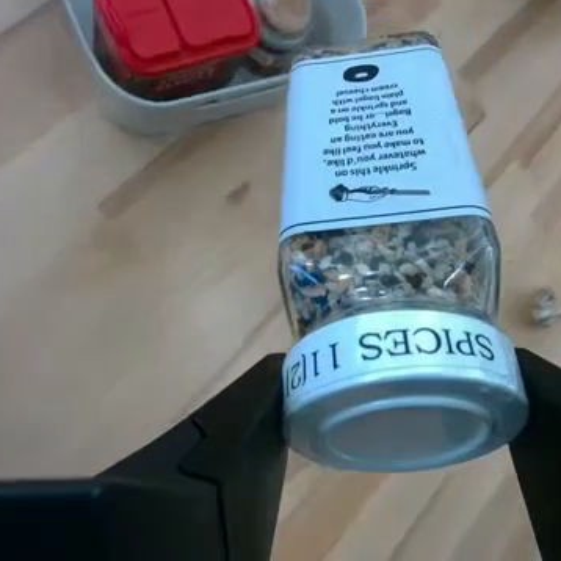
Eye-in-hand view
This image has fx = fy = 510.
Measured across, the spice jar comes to 0.041 metres.
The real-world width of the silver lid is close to 0.038 metres.
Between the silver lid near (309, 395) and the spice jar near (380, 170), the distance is 0.048 metres.
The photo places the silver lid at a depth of 0.080 metres.
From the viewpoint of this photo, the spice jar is 0.103 metres away.
